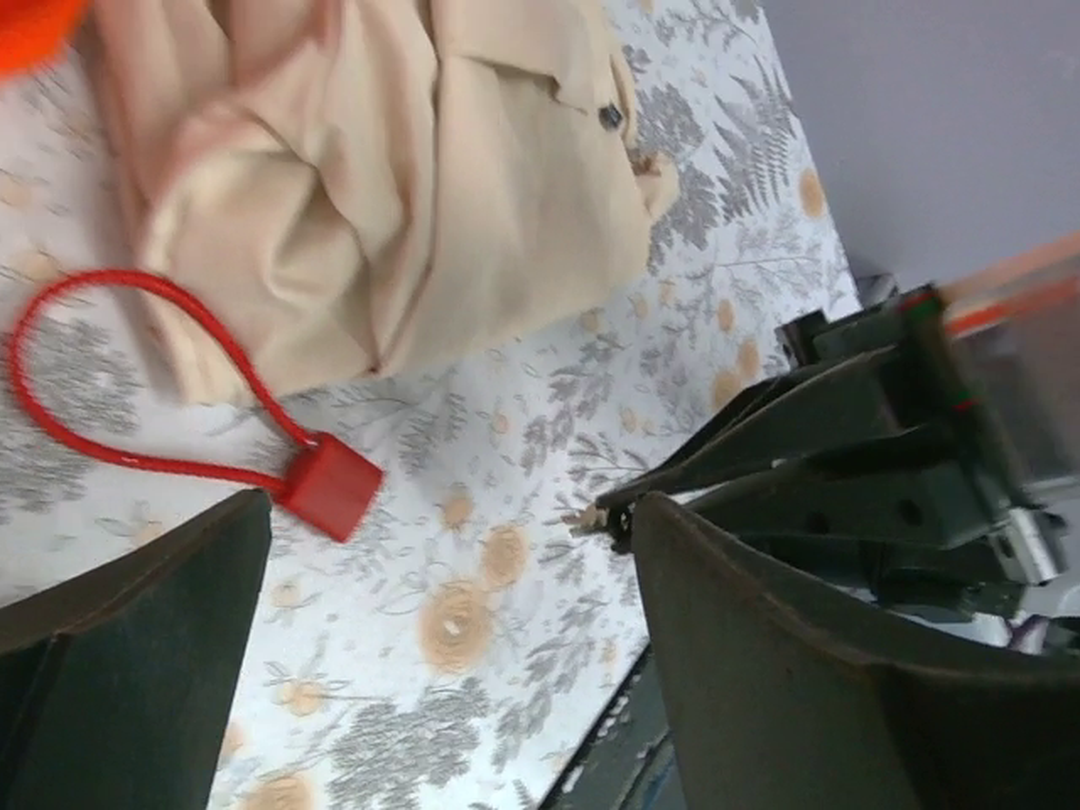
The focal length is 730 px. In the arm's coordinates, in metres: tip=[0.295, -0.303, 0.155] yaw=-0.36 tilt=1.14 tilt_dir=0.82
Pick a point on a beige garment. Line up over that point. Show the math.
Beige garment: at (392, 198)
Where the gripper would land: (193, 502)
Offset right in the image ≈ 0.034 m
Offset up in the image ≈ 0.100 m
Image right, in the arm's axes = (cos(yaw), sin(yaw)) = (cos(-0.36), sin(-0.36)) = (0.936, -0.352)
Image up, in the arm's axes = (-sin(yaw), cos(yaw)) = (0.352, 0.936)
Move = offset right · image right + offset up · image up = 0.034 · (0.936, -0.352) + 0.100 · (0.352, 0.936) = (0.067, 0.082) m
Target = tip + move = (0.295, -0.303) + (0.067, 0.082) = (0.362, -0.221) m
Distance to move = √(0.067² + 0.082²) = 0.106 m
Already lined up (within 0.02 m)? 0.106 ≥ 0.02, so no
